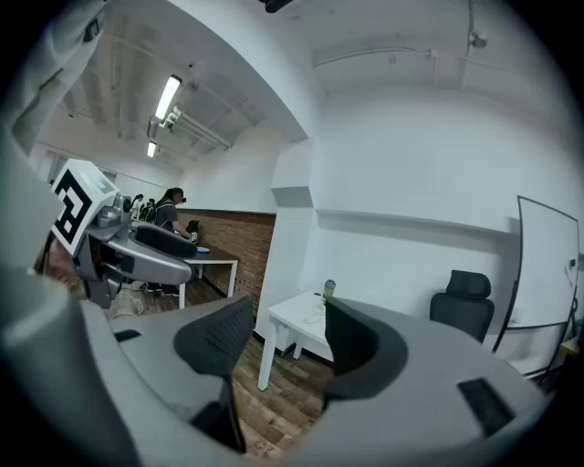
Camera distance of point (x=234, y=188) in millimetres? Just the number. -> 2002
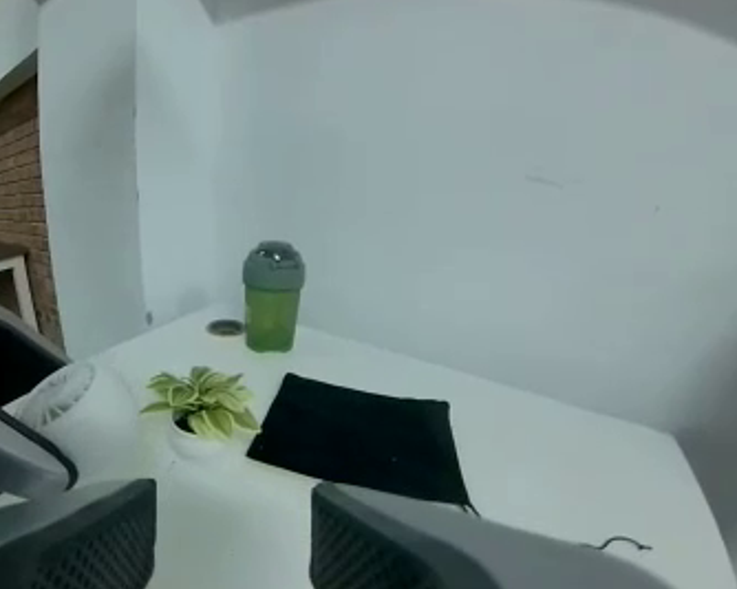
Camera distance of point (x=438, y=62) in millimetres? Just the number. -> 469
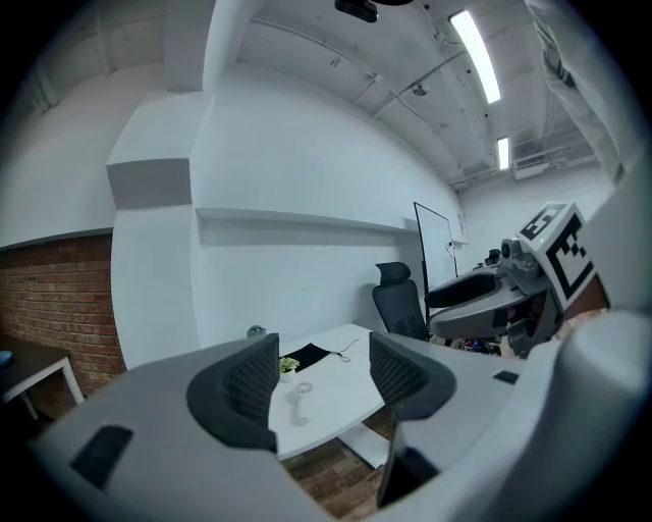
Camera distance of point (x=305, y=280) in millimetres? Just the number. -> 964
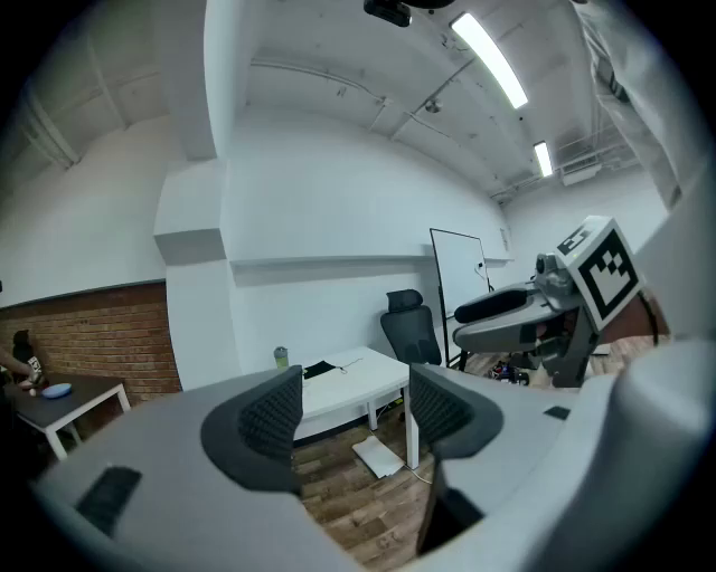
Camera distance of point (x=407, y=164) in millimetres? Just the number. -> 1797
